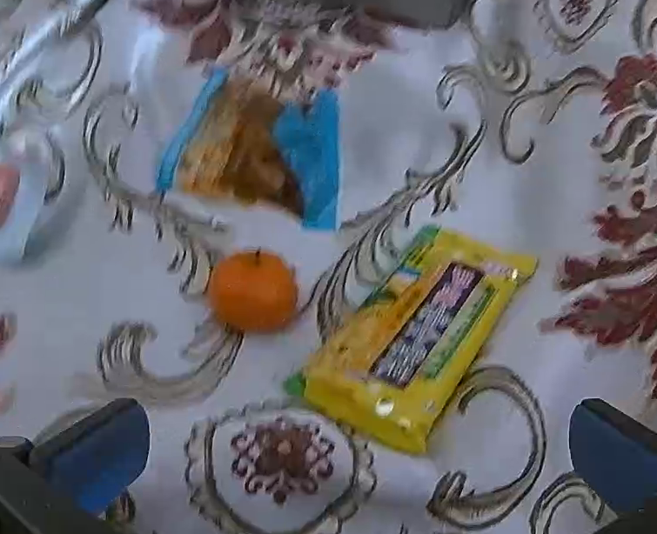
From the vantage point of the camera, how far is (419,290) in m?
0.272

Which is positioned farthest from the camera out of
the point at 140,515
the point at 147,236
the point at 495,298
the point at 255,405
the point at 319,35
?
the point at 319,35

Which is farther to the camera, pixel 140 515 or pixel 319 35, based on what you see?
pixel 319 35

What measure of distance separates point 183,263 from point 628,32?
0.247 meters

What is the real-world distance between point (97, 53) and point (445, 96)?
7.29 inches

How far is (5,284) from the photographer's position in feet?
0.917

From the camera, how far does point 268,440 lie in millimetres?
220

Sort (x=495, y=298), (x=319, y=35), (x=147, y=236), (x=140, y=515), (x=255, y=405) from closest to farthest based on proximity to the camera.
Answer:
(x=140, y=515) → (x=255, y=405) → (x=495, y=298) → (x=147, y=236) → (x=319, y=35)

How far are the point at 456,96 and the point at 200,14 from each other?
0.149 m

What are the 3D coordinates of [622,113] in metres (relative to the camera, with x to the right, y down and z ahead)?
(0.137, -0.072, 0.277)

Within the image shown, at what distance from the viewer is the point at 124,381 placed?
25.0 centimetres

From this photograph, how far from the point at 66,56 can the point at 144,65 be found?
0.148ft

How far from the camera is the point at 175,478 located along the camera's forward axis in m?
0.216

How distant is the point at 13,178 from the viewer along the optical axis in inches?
11.42

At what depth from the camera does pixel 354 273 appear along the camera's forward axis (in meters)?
0.298

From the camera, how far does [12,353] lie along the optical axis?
24.9 centimetres

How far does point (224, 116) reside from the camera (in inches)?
12.52

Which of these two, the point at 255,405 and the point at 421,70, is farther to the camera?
the point at 421,70

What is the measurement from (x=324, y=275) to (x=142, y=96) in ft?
0.440

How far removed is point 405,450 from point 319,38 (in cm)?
21.6

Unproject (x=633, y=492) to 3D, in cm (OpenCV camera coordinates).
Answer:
(5.0, 3.8, 9.4)

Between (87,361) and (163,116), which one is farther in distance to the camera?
(163,116)

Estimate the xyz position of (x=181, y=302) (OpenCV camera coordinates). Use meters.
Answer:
(-0.065, 0.016, 0.281)
